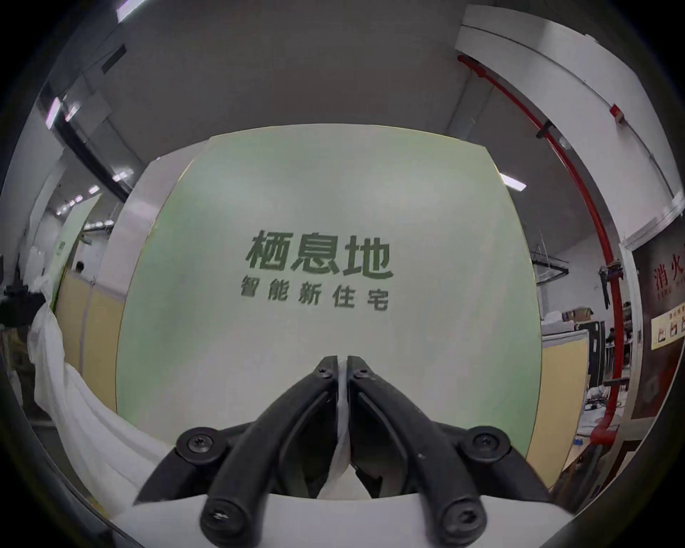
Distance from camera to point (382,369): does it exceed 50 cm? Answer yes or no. no
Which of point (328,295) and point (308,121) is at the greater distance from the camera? point (308,121)
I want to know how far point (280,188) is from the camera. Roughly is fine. roughly 48 cm
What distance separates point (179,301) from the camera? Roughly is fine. roughly 37 cm
